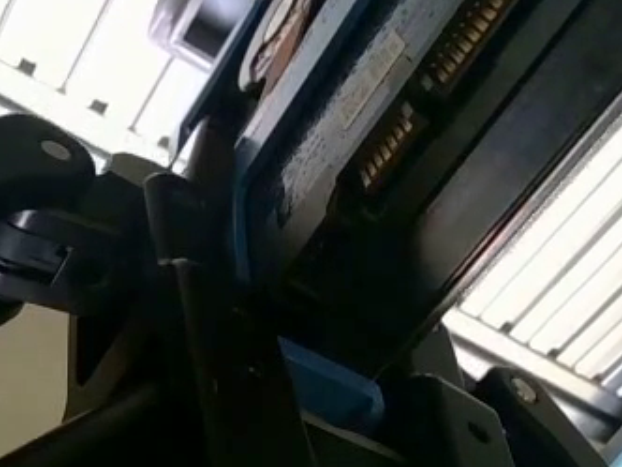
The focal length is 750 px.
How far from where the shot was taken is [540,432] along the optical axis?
11.4 centimetres

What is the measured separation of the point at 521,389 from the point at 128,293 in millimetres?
64

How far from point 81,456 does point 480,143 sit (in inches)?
2.53

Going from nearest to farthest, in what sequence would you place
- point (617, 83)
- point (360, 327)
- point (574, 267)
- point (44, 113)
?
point (617, 83), point (360, 327), point (44, 113), point (574, 267)

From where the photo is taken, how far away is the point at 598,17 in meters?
0.09

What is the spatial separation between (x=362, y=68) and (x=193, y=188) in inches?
1.39

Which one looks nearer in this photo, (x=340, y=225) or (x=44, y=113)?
(x=340, y=225)

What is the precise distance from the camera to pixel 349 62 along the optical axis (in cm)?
12.6

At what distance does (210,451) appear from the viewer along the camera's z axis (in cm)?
7.2

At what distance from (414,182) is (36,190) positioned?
0.175 feet

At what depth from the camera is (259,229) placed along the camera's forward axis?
12.5 cm

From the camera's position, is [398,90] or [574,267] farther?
[574,267]

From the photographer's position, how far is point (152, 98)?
14.71 inches

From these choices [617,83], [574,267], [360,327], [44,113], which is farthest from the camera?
[574,267]

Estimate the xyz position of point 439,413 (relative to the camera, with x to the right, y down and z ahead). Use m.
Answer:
(0.017, 0.024, 0.101)

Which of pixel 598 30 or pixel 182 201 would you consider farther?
pixel 182 201

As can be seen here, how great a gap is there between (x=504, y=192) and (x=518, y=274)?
36.1 centimetres

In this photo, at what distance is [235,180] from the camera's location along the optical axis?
141 millimetres

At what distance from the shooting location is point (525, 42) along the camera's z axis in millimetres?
98

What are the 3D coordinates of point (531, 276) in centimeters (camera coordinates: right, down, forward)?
(12.8, 2.5, 44.9)

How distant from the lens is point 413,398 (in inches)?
4.28

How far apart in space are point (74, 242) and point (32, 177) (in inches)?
0.44

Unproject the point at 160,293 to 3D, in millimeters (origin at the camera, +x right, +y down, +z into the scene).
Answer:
(-20, 8, 97)
